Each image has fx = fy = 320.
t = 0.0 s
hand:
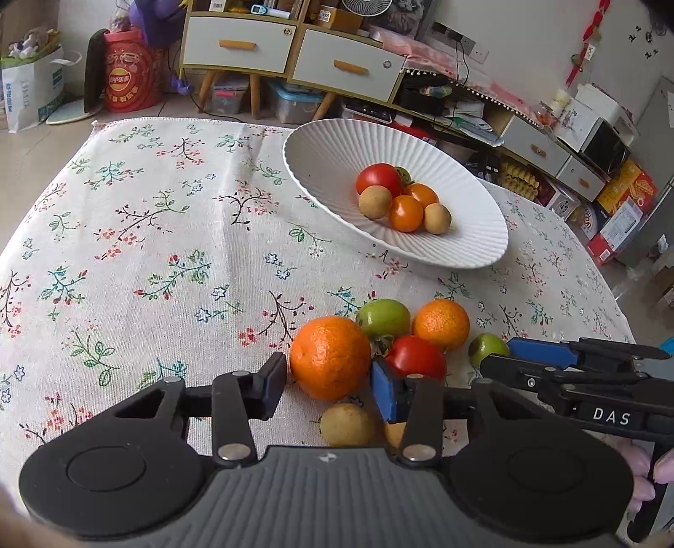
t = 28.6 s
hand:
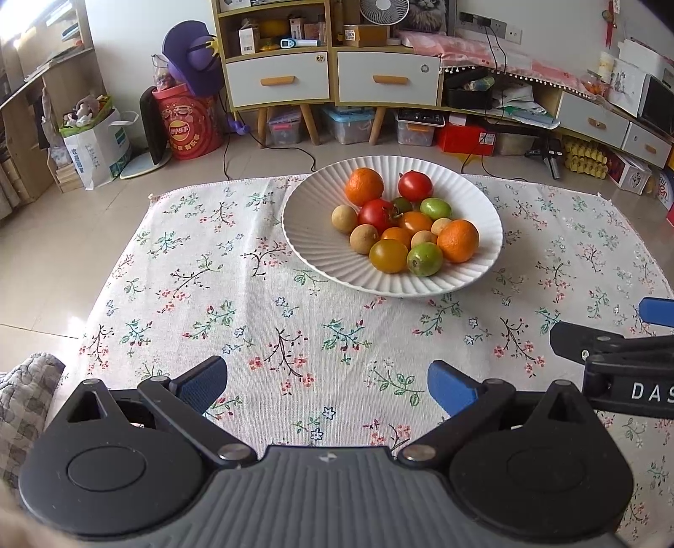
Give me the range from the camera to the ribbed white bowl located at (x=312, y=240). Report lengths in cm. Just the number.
27.3
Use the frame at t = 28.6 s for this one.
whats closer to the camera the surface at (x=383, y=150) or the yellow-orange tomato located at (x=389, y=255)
yellow-orange tomato located at (x=389, y=255)
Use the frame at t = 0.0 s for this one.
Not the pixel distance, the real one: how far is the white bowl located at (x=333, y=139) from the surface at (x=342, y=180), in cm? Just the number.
5.1
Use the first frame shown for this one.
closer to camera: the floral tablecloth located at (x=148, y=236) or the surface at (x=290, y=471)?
surface at (x=290, y=471)
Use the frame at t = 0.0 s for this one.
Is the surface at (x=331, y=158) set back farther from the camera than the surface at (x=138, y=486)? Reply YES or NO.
YES
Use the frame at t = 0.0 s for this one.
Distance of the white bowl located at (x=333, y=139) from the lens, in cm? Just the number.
27.7
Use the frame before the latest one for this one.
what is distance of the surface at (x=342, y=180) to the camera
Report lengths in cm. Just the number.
26.1
